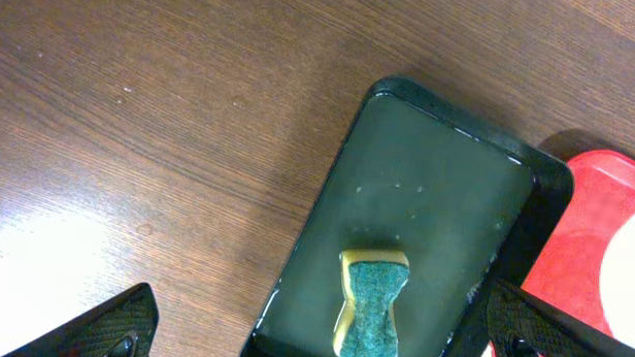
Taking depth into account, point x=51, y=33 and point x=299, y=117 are 20.5 cm apart.
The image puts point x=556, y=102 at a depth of 29.5 cm.
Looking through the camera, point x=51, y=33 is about 26.6 cm away.
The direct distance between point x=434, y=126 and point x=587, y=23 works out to 16.4 cm.
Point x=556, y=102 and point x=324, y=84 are 21.0 cm apart.
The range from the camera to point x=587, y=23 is 28.8 cm.
